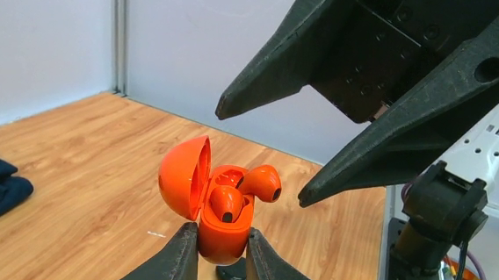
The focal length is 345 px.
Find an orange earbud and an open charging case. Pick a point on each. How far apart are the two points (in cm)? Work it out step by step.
Orange earbud: pixel (260, 181), depth ≈ 13.3 cm
Open charging case: pixel (220, 227), depth ≈ 12.5 cm
Difference in the image plane ≈ 2.3 cm
Depth difference = 13.3 - 12.5 = 0.8 cm
Distance = sqrt(difference in the image plane^2 + depth difference^2) = sqrt(2.3^2 + 0.8^2) = 2.4 cm
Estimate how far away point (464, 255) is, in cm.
44.7
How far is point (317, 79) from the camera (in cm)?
19.7
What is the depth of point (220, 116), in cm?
15.4
